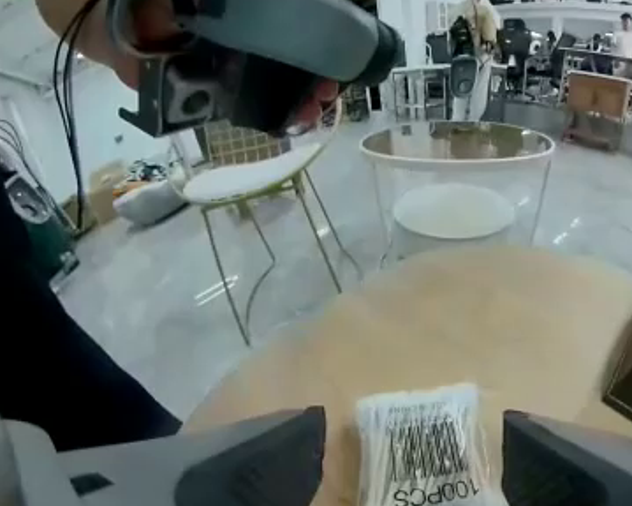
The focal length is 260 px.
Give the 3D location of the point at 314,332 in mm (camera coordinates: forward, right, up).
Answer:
(230, -3, -68)

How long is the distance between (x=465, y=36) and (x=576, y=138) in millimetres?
1628

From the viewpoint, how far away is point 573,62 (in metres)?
1.79

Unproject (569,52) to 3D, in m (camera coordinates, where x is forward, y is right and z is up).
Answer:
(1.737, 2.580, 2.461)

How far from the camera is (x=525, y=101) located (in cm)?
251.0

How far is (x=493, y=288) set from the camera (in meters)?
0.20

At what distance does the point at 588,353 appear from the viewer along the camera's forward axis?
0.12 meters

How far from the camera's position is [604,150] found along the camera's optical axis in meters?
1.57

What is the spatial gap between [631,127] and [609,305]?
3.39m

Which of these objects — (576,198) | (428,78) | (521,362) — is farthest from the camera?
(428,78)

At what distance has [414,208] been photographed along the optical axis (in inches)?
28.80

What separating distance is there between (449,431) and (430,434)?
0.01 meters

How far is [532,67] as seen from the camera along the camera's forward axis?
2.31 meters

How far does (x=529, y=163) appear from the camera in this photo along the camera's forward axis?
0.47m

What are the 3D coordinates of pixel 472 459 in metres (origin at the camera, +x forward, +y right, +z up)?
(0.105, 0.079, -0.117)

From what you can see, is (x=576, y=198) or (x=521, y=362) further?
(x=576, y=198)

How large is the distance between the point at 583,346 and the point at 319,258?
42.28 inches

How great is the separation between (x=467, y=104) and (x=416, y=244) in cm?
252.7

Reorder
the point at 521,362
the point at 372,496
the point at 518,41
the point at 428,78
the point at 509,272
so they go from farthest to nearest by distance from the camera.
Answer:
the point at 428,78 → the point at 518,41 → the point at 509,272 → the point at 521,362 → the point at 372,496

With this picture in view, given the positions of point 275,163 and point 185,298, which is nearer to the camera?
point 275,163

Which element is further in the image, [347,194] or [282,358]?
[347,194]

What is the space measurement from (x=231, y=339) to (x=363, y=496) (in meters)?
0.89

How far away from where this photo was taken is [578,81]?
1520mm
